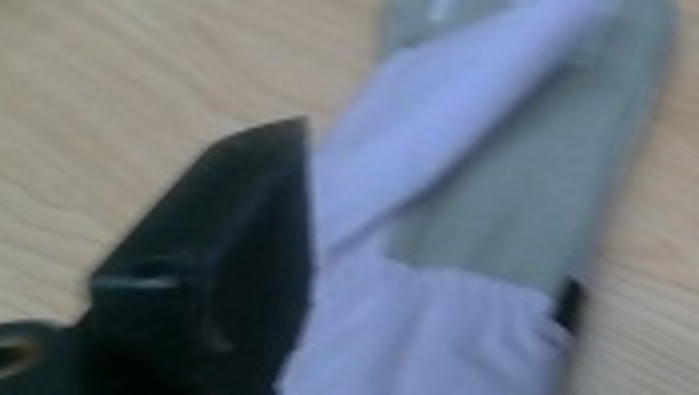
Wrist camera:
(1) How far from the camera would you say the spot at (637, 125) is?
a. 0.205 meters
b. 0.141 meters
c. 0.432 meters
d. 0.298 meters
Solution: d. 0.298 meters
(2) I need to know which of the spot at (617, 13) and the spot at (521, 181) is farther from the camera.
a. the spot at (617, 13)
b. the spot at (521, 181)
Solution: a. the spot at (617, 13)
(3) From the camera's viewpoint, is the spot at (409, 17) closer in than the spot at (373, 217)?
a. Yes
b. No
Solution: b. No
